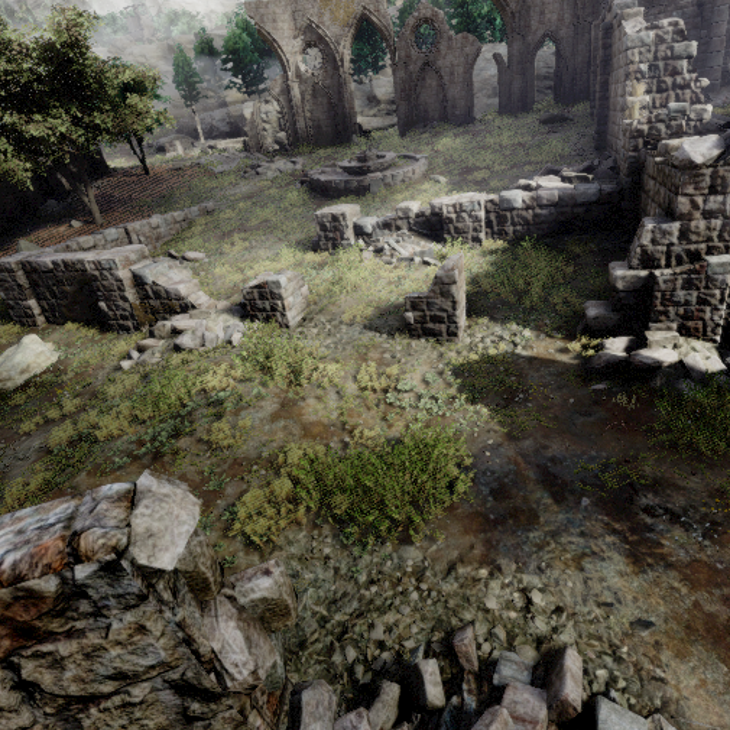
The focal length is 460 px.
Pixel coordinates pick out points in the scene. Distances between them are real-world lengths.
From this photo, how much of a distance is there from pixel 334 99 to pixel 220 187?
11757mm

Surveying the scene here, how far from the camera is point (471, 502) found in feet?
25.3

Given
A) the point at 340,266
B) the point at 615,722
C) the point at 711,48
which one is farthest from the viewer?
the point at 711,48

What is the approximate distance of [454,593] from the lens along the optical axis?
6594 millimetres

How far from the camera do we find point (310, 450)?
8.74 m

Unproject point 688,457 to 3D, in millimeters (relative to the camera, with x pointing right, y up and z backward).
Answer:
(5321, -1488, -7597)

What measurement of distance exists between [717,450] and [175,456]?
9.21 meters

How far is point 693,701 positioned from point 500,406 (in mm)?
5141

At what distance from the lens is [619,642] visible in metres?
5.72

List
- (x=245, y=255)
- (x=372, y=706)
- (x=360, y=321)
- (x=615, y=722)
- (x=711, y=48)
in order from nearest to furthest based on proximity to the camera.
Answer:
(x=615, y=722)
(x=372, y=706)
(x=360, y=321)
(x=245, y=255)
(x=711, y=48)

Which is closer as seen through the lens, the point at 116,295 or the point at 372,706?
the point at 372,706

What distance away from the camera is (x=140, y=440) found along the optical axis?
8.99 metres

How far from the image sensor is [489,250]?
14.4 meters

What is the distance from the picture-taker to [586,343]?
33.6ft

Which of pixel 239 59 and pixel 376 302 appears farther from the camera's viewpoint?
pixel 239 59

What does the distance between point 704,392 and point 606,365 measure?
1.85 metres

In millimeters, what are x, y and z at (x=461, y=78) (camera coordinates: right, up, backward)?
(6656, 19690, -30023)

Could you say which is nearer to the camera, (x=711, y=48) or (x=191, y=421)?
(x=191, y=421)

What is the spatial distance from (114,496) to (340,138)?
1431 inches

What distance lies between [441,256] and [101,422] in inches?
398

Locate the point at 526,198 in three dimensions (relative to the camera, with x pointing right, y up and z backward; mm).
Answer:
(5062, 5224, -13916)

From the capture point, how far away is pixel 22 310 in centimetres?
1641

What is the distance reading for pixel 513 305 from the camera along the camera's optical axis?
1194 cm
